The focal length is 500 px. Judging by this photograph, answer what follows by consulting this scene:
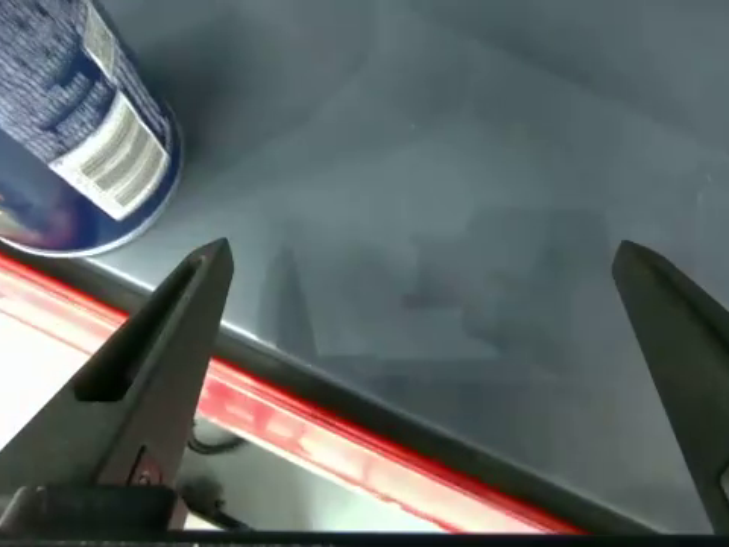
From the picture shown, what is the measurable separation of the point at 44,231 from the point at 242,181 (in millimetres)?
58

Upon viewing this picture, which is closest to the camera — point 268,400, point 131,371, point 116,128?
point 131,371

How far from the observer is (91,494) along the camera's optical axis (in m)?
0.062

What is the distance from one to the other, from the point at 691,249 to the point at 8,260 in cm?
22.6

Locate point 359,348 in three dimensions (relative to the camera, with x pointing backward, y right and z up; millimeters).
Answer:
(-153, -2, -23)

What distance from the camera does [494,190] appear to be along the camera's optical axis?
0.559 feet

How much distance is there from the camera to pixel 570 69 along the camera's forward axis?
0.186 m

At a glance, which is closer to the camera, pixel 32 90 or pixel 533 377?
pixel 32 90

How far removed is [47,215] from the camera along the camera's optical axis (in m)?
0.131

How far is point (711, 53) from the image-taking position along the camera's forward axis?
0.193 m

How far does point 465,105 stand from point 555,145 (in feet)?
0.116

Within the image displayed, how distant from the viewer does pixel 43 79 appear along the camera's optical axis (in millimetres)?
101

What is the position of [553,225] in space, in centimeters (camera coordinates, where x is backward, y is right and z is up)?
(-16.8, 6.5, 1.6)

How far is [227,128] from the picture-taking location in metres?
0.170

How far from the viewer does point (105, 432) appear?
71 millimetres

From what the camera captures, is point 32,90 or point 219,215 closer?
point 32,90

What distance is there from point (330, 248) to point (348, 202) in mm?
17

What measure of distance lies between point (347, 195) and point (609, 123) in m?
0.102

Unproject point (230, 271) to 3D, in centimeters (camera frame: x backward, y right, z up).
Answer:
(-12.8, -3.4, 0.0)

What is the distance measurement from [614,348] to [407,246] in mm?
75

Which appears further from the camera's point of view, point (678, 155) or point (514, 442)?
point (678, 155)

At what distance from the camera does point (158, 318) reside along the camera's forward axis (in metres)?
0.095

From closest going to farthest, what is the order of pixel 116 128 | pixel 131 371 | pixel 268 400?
pixel 131 371 → pixel 116 128 → pixel 268 400
